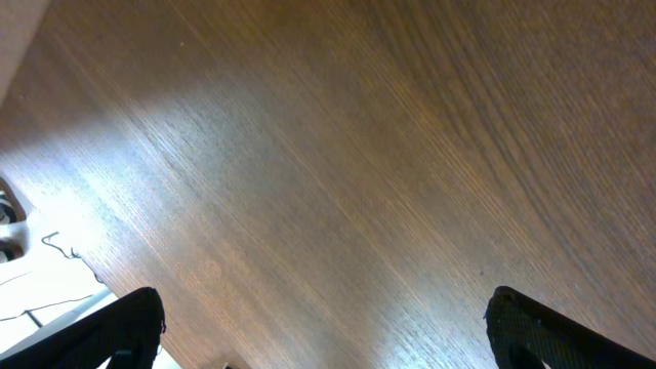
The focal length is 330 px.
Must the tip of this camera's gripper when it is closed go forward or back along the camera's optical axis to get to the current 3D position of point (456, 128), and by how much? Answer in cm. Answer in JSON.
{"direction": "forward", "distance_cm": 12.4}

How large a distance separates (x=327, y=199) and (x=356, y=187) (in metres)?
0.025

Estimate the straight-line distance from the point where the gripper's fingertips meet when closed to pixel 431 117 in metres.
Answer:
0.164

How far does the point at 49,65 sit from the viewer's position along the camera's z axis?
29.4cm

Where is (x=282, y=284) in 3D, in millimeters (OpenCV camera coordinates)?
(-42, 88, 295)

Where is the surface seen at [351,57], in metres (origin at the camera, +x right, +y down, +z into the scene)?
(0.014, -0.086, 0.224)

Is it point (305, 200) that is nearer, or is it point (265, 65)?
point (265, 65)

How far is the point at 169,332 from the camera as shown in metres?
0.355

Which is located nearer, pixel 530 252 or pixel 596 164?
pixel 596 164

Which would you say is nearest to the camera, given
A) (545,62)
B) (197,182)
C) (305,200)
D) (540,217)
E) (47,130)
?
(545,62)

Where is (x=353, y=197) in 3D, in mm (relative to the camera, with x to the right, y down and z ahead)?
(18, 9, 253)

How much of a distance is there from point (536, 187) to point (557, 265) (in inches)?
2.34

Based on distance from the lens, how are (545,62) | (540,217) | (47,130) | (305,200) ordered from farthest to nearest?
(47,130), (305,200), (540,217), (545,62)

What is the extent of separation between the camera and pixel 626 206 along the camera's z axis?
0.674ft

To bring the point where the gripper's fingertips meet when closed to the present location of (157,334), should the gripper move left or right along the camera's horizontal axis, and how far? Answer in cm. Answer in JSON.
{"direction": "left", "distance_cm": 4.8}

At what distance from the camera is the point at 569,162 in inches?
8.15

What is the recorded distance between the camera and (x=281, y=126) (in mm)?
252

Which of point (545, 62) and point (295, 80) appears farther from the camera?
point (295, 80)

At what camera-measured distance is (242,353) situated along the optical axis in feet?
1.098

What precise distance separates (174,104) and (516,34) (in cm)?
25.0

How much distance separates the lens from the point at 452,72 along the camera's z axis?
210 mm

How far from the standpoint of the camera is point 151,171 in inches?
11.72

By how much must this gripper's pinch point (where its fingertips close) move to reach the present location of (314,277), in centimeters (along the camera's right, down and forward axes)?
(-1.2, 4.5, 18.8)

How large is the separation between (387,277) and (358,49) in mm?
171

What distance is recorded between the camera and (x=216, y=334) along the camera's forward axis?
1.105 ft

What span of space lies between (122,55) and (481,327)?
0.361m

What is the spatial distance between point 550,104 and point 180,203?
29.4 cm
